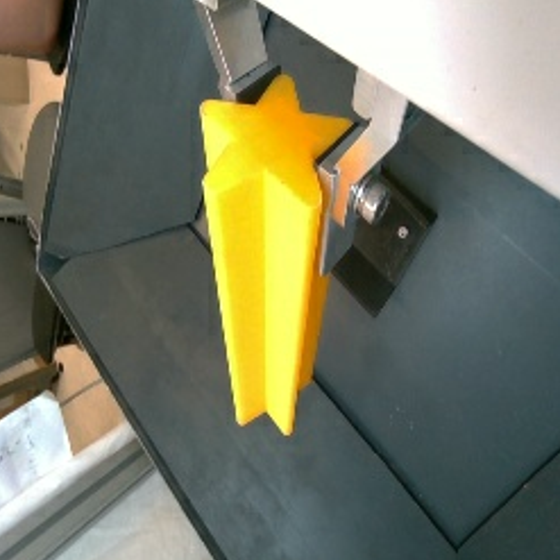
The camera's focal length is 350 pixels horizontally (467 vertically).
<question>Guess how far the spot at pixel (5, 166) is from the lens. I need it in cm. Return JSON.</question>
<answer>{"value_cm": 219.4}</answer>
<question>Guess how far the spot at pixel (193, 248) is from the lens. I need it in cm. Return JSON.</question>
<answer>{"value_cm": 56.4}</answer>
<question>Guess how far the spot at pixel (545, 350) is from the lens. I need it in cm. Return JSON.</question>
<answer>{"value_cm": 36.3}</answer>
